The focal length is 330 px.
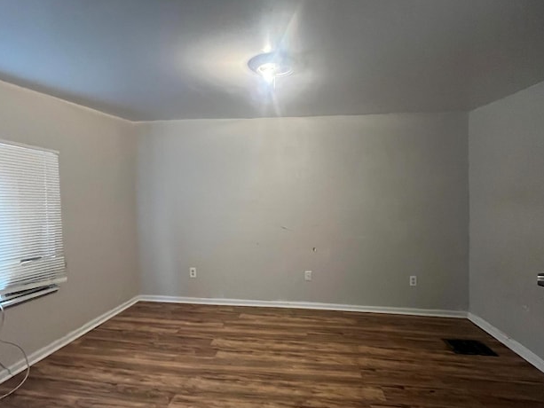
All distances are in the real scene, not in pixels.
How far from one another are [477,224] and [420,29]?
8.24 ft

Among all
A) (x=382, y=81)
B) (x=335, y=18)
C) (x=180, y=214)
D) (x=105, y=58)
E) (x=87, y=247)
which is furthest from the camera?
(x=180, y=214)

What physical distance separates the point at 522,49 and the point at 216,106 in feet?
8.17

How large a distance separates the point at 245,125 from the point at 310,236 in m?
1.54

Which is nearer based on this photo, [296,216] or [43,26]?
[43,26]

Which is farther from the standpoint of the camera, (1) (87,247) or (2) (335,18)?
(1) (87,247)

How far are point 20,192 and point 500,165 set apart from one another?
4.14 m

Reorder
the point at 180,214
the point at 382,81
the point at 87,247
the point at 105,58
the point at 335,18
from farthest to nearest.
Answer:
the point at 180,214 → the point at 87,247 → the point at 382,81 → the point at 105,58 → the point at 335,18

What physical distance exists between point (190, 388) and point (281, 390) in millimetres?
655

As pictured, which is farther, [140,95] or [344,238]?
[344,238]

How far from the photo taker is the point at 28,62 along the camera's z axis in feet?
6.98

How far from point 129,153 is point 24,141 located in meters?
1.47

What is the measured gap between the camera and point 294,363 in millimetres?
2705

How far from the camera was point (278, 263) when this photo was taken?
404 cm

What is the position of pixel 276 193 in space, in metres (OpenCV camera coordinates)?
(0.05, -0.12, 4.00)

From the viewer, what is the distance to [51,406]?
2194 mm

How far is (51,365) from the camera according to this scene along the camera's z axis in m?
2.69

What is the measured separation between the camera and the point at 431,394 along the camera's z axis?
229 centimetres

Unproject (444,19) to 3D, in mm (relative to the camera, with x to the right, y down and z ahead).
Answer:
(826, -887, 1594)

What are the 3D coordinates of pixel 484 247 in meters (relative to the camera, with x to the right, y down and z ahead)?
(2.15, 0.44, 3.36)

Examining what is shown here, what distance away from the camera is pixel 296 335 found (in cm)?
324

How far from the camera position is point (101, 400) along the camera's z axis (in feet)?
7.40

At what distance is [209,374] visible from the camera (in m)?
2.55
